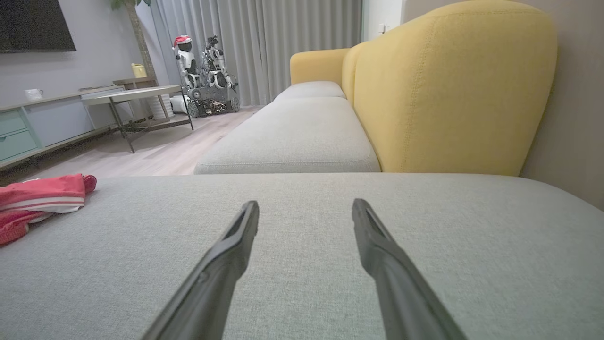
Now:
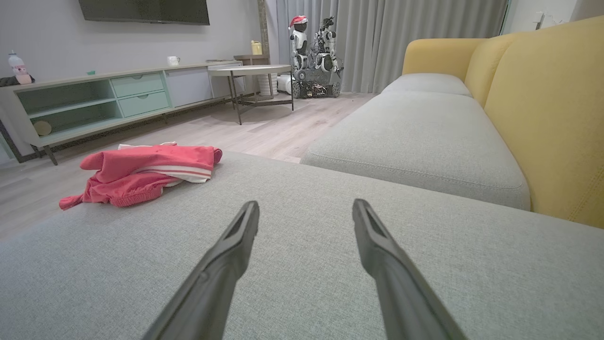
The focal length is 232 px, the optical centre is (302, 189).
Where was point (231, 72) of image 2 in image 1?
[110, 99]
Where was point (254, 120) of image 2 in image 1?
[149, 145]
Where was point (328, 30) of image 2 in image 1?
[214, 48]
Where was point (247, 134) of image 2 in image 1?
[142, 162]
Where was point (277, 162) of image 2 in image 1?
[161, 177]
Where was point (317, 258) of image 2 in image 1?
[188, 242]
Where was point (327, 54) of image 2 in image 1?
[219, 71]
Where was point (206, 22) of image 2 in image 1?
[72, 48]
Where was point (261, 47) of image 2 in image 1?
[144, 69]
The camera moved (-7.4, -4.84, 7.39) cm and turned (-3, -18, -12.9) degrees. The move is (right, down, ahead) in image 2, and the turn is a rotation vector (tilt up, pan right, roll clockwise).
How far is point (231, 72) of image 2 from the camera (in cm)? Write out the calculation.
Match in image 1: (110, 99)
Lens distortion: small
Corrected for the turn = (110, 99) rotated by (3, 18, 12.9) degrees = (228, 73)
Parallax in x = 228 - 231 = -3 px, too small to triangulate
Depth ≈ 195.1 cm
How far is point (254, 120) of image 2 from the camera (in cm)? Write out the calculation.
Match in image 1: (149, 145)
Lens distortion: small
Corrected for the turn = (149, 145) rotated by (3, 18, 12.9) degrees = (249, 117)
Parallax in x = 249 - 254 = -5 px, too small to triangulate
Depth ≈ 226.8 cm
